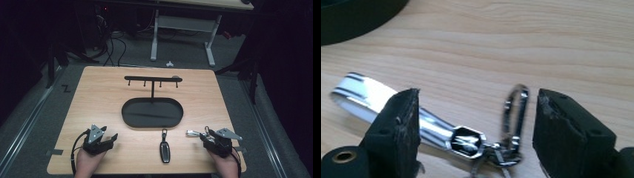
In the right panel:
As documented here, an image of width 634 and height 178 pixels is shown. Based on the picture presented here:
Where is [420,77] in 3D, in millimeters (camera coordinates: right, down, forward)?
(-38, -7, 174)

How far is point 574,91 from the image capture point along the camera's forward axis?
0.17 m

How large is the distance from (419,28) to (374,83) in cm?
7.5

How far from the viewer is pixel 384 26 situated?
0.671ft

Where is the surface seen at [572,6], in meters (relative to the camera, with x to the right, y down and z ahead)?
(0.077, -0.067, 0.226)

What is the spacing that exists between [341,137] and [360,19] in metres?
0.09

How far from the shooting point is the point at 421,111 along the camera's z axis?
14.2 cm

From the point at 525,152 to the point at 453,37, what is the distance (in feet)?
0.33

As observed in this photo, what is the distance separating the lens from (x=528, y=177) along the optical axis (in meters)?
0.13

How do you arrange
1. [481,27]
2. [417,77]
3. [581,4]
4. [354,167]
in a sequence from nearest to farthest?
[354,167] → [417,77] → [481,27] → [581,4]

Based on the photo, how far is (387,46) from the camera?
191mm

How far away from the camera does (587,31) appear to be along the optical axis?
0.21m

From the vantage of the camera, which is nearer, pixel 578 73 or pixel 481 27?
pixel 578 73

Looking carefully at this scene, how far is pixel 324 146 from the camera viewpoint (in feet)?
0.46

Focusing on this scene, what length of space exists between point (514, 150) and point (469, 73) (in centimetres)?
6.6

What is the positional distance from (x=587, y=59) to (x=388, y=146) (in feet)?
0.52

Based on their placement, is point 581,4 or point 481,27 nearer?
point 481,27

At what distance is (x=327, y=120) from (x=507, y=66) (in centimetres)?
11.8

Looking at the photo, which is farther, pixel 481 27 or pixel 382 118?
pixel 481 27

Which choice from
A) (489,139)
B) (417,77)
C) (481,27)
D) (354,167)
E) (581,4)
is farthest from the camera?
(581,4)

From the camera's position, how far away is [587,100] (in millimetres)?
166

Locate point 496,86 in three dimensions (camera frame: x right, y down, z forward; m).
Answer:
(0.012, -0.001, 0.171)

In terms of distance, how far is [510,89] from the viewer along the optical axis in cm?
17.0
